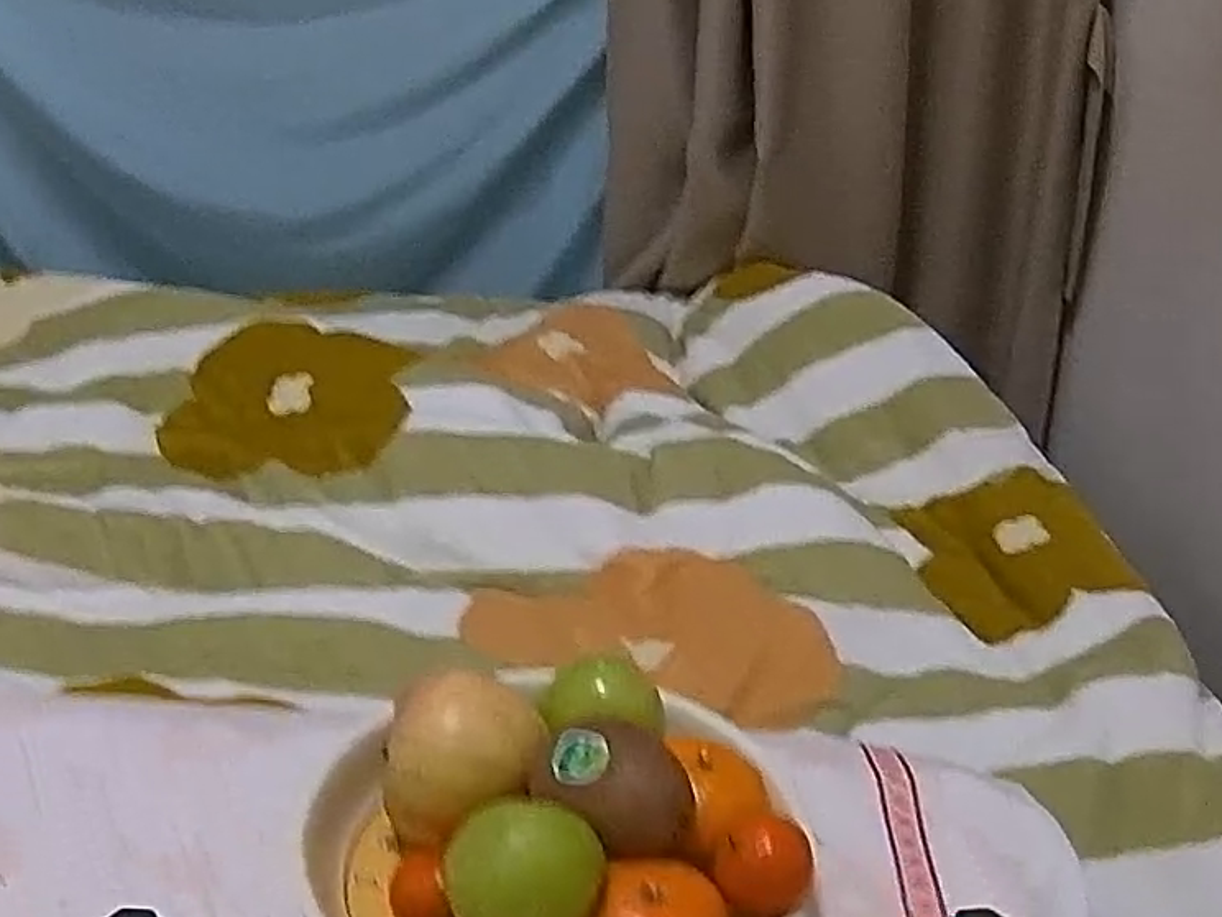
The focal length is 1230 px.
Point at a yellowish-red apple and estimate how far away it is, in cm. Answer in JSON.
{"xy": [459, 751], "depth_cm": 45.7}
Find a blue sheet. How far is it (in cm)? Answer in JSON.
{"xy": [199, 64], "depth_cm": 150.4}
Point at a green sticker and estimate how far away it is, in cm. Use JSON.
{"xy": [578, 755], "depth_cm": 43.5}
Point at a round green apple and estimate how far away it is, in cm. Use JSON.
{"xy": [526, 876], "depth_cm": 40.2}
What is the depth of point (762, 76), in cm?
125.2
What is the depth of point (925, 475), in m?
1.145
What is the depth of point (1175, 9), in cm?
114.9
